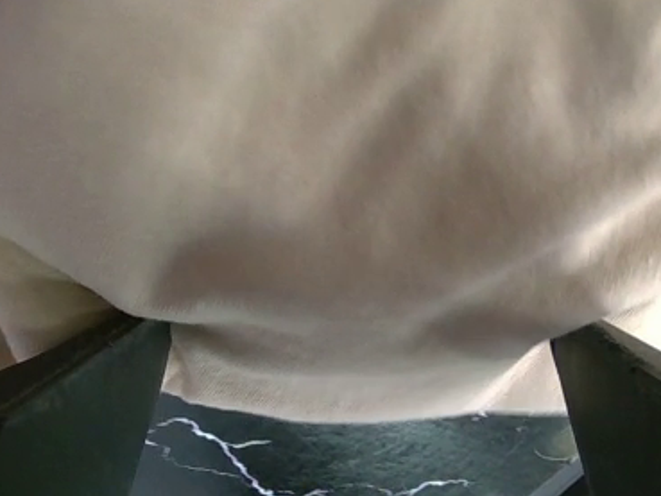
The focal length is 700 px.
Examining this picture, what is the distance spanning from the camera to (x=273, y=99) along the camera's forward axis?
0.094m

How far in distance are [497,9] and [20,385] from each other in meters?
0.082

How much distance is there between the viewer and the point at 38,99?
91 mm

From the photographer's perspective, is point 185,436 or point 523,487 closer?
point 185,436

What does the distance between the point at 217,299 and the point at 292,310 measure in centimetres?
1.2

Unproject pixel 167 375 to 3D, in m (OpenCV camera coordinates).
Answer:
(-0.031, 0.024, 0.136)

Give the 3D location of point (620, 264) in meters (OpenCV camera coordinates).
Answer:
(0.049, 0.003, 0.115)

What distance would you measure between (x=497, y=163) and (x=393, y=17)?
0.086 feet

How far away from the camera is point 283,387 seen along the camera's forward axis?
0.130 meters

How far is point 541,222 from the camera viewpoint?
104 mm

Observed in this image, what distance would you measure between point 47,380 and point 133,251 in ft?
0.070

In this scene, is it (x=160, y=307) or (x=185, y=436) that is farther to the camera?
(x=185, y=436)

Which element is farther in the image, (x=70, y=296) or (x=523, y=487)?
(x=523, y=487)

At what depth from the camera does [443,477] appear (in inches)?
9.92

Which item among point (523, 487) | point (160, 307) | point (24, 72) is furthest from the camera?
point (523, 487)

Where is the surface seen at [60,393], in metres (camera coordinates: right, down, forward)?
(-0.038, 0.020, 0.101)

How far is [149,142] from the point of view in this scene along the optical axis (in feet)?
0.306

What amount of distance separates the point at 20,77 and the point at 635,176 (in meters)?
0.087

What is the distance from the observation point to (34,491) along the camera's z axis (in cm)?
9.4

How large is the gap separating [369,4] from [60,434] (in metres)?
0.074

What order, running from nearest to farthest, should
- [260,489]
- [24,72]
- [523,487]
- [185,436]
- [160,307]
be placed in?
[24,72] → [160,307] → [185,436] → [260,489] → [523,487]

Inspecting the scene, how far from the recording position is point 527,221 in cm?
10.4

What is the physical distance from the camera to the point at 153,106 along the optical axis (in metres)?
0.091
